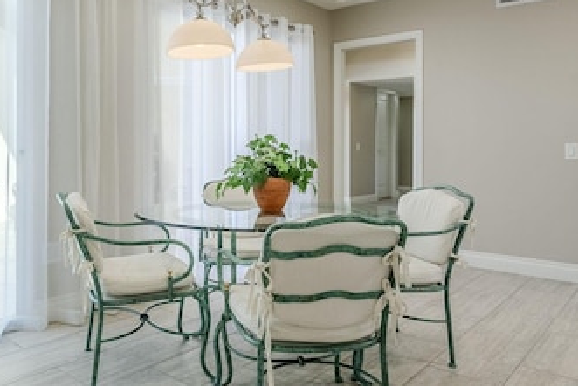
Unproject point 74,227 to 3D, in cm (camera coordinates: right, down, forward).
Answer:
(-97, 16, 214)

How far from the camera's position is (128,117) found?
10.9 ft

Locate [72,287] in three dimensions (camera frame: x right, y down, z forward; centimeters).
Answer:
(-139, 60, 307)

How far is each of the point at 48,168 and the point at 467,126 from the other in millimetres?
3800

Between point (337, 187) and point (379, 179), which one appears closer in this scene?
point (337, 187)

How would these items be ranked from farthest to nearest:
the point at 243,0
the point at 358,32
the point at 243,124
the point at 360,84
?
1. the point at 360,84
2. the point at 358,32
3. the point at 243,124
4. the point at 243,0

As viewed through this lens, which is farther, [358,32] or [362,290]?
[358,32]

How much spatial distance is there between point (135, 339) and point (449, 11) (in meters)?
4.09

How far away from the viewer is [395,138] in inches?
344

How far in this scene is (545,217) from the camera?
4753 mm

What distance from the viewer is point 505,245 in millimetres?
4939

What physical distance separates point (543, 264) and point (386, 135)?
13.3 feet

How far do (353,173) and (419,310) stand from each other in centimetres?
342

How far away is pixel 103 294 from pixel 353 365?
1.25 m

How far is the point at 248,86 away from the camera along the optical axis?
437 centimetres

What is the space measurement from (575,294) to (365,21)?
3101 mm

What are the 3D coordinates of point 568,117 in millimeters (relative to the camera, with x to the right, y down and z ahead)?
(2251, -653, 4581)

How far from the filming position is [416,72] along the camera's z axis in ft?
17.1

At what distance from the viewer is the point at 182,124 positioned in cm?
375

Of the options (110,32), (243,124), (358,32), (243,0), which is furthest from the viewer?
(358,32)

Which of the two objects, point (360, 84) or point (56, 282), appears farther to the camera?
point (360, 84)

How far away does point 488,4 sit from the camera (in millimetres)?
4780

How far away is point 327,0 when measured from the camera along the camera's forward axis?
5.28 m
